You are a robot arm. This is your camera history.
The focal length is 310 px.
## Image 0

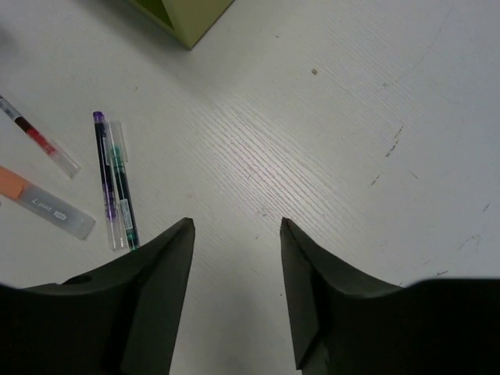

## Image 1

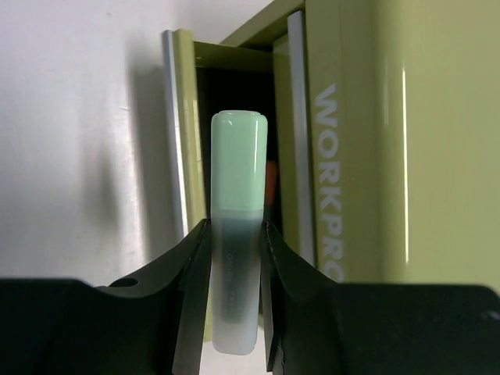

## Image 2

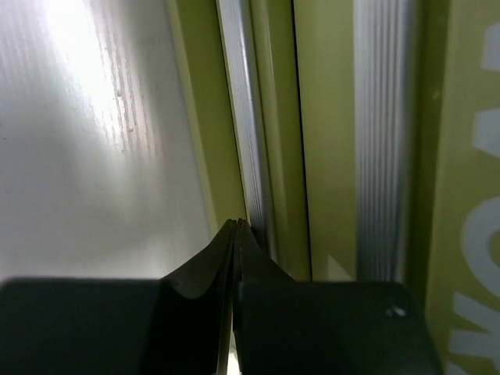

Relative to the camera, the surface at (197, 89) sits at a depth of 14.8 cm.
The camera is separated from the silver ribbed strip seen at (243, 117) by 11.8 cm.
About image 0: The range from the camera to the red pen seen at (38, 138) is 31.1 cm.
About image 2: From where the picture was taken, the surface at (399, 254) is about 6.4 cm away.
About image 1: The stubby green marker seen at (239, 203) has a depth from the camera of 13.3 cm.
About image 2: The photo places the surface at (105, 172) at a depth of 16.0 cm.
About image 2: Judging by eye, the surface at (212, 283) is 7.3 cm from the camera.
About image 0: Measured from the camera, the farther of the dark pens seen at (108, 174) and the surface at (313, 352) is the dark pens seen at (108, 174).
